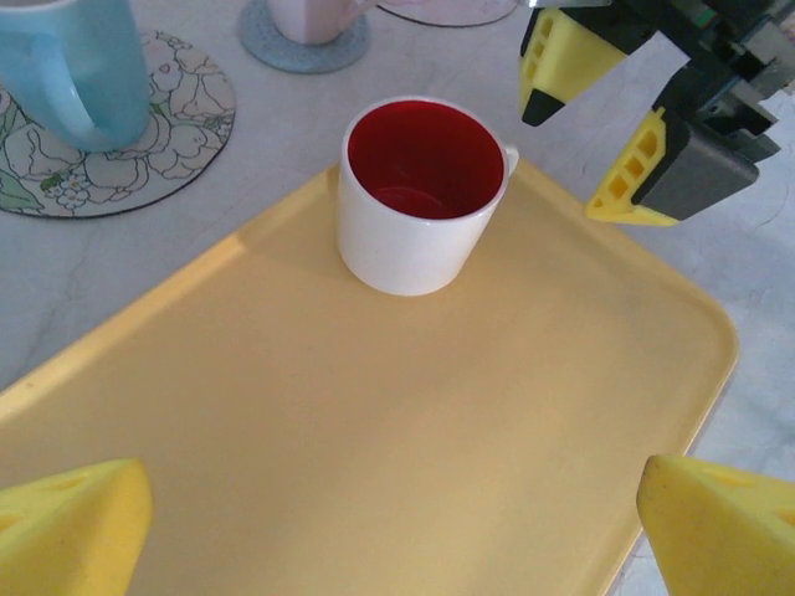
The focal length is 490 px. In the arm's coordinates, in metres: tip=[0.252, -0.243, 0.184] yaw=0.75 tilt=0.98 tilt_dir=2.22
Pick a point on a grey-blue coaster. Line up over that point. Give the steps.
Grey-blue coaster: at (304, 56)
Going straight down, the gripper lands at: (344, 539)
Offset right in the picture ≈ -0.047 m
Offset up in the picture ≈ 0.336 m
Picture right, in the arm's axes = (cos(yaw), sin(yaw)) = (cos(0.75), sin(0.75)) = (0.732, 0.682)
Picture up, in the arm's axes = (-sin(yaw), cos(yaw)) = (-0.682, 0.732)
Move = offset right × picture right + offset up × picture up = -0.047 × (0.732, 0.682) + 0.336 × (-0.682, 0.732) = (-0.264, 0.214) m
Goal = tip + move = (0.252, -0.243) + (-0.264, 0.214) = (-0.012, -0.029) m
Length of the move = √((-0.264)² + 0.214²) = 0.340 m
Lined up before the move (within 0.02 m)? 0.340 ≥ 0.02, so no
